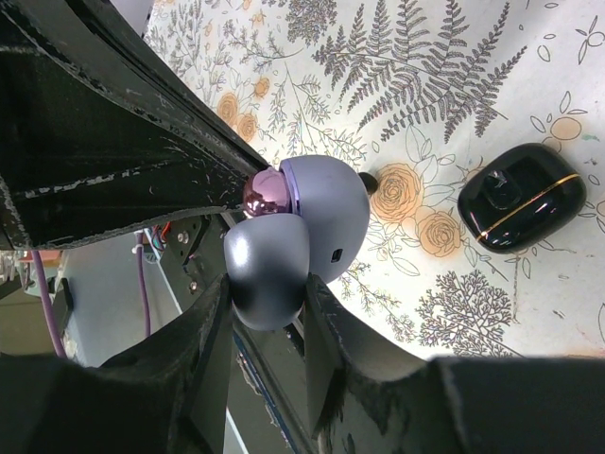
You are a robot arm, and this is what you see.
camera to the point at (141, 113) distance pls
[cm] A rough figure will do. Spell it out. ten centimetres
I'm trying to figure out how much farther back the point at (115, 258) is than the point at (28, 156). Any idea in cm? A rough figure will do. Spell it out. fifty centimetres
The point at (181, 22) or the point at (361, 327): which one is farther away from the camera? the point at (181, 22)
